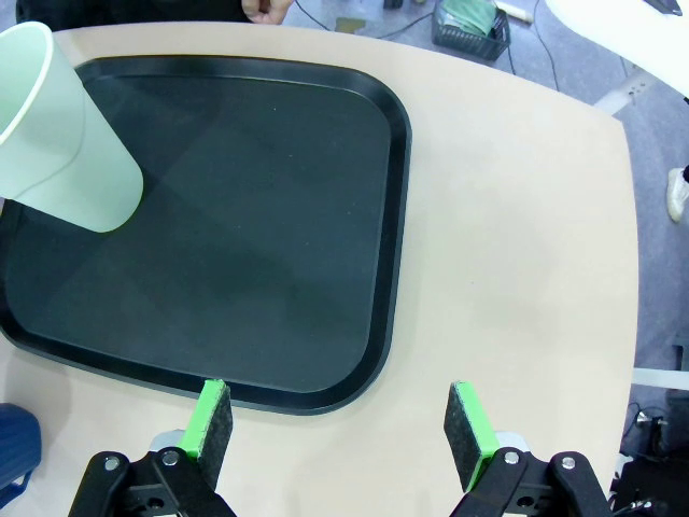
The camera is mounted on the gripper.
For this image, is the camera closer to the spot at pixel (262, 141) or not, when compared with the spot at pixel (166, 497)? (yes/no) No
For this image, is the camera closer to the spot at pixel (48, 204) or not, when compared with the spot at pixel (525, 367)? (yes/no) Yes
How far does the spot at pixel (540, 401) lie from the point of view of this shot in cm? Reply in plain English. The camera sees the spot at pixel (540, 401) at a depth of 28.2 cm.
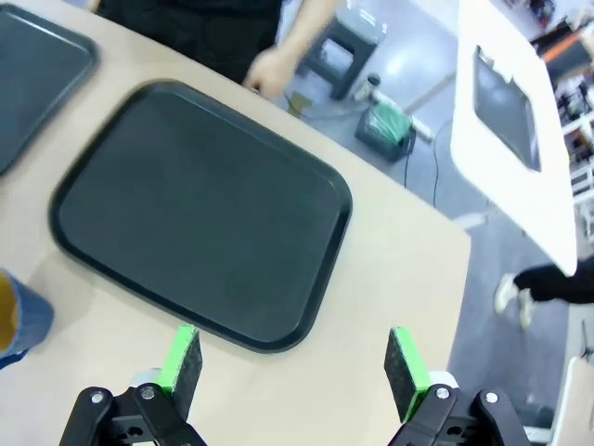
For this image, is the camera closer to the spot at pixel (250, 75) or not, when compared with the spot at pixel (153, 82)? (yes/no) No
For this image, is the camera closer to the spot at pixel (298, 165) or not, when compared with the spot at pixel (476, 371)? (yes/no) Yes
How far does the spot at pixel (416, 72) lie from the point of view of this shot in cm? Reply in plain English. The camera sees the spot at pixel (416, 72) at a depth of 202.5 cm.
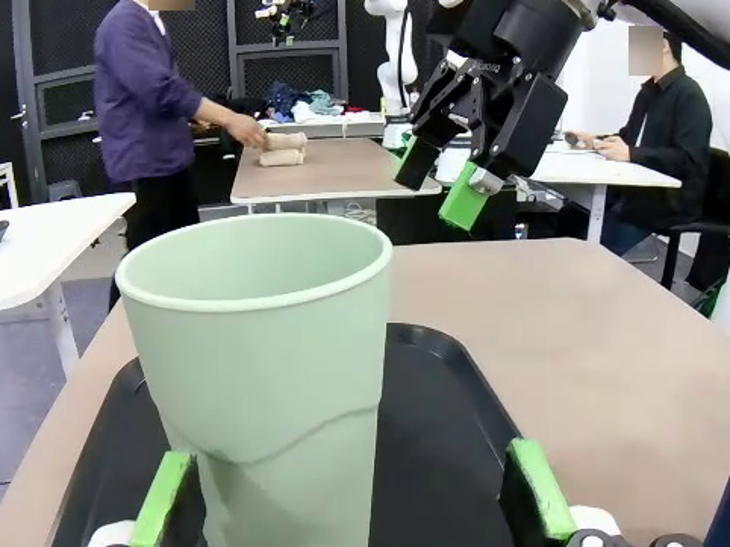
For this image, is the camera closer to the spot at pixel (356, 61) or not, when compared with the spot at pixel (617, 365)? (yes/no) No
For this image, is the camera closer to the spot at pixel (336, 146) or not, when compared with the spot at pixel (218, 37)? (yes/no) Yes
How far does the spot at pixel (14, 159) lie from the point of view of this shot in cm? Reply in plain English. The camera sees the spot at pixel (14, 159) at a depth of 432.7 cm.
